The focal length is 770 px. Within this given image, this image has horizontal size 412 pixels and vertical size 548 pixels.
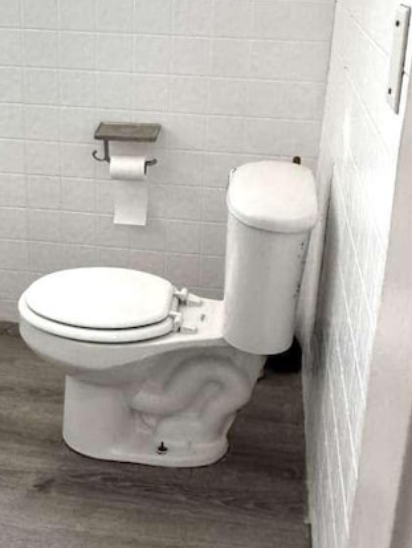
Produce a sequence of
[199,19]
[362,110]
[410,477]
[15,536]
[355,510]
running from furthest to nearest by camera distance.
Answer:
[199,19]
[15,536]
[362,110]
[355,510]
[410,477]

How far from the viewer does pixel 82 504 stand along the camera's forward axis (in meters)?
1.94

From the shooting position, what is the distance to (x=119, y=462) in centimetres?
208

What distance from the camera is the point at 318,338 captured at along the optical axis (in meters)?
2.08

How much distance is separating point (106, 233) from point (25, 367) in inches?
20.2

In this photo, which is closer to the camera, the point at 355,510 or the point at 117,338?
the point at 355,510

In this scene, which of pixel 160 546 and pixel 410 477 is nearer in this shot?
pixel 410 477

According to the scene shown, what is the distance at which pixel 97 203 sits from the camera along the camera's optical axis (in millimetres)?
2544

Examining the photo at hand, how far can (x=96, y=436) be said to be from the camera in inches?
81.2

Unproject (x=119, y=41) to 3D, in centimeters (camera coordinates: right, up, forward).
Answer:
(-27, 72, 232)

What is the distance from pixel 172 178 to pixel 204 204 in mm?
136

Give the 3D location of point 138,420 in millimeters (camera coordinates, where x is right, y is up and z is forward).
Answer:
(-184, -392, 2092)

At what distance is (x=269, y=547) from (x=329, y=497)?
31cm

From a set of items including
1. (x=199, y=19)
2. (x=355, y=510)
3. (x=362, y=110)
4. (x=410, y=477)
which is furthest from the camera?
(x=199, y=19)

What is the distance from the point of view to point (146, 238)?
2.58 m

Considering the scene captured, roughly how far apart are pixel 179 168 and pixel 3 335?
861mm

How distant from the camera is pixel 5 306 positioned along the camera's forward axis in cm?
273

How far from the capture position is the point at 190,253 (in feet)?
8.46

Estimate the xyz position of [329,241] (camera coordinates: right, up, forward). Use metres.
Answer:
(0.31, 0.08, 1.94)

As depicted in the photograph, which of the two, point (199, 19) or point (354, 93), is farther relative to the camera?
point (199, 19)

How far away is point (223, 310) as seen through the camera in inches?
79.1

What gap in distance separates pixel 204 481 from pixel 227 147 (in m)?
1.02

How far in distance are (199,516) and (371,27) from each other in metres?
1.21
